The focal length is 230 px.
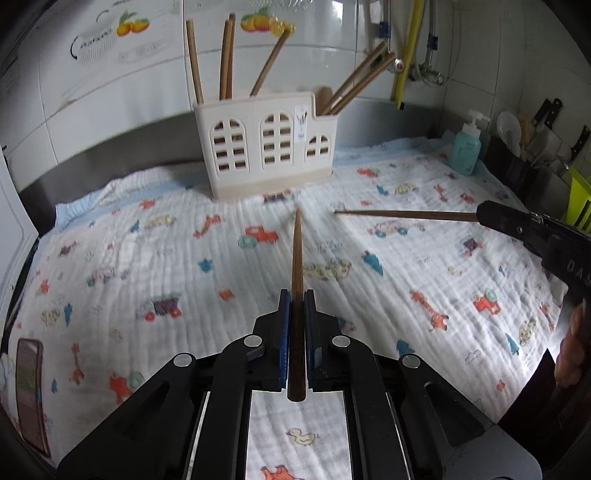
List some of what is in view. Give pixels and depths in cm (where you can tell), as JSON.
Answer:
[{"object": "printed cloth", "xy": [184, 258], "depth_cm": 23.1}, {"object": "cream utensil holder", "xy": [266, 147], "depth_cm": 27.6}, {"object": "brown wooden chopstick", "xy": [296, 266]}]

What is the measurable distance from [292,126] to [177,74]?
0.25m

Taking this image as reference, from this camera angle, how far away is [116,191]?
0.31 meters

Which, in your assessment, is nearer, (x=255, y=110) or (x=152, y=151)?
(x=255, y=110)

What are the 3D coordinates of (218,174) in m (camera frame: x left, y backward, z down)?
(0.106, -0.283, -0.086)

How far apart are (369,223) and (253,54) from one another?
0.35 metres

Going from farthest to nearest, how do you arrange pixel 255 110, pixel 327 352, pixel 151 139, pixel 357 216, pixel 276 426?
pixel 151 139 > pixel 357 216 > pixel 255 110 > pixel 276 426 > pixel 327 352

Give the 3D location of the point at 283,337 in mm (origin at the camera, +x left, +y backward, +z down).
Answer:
(6, -82, 38)

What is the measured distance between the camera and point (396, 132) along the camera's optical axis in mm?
479

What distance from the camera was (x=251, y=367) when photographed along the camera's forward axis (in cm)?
6.7

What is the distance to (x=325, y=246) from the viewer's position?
0.25 m

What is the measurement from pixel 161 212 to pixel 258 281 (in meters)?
0.20

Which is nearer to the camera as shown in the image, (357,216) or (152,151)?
(357,216)

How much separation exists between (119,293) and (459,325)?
360mm

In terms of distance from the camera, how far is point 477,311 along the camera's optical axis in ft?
0.59

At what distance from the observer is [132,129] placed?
29.8cm

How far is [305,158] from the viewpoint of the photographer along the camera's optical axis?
0.31m

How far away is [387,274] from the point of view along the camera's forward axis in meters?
0.22
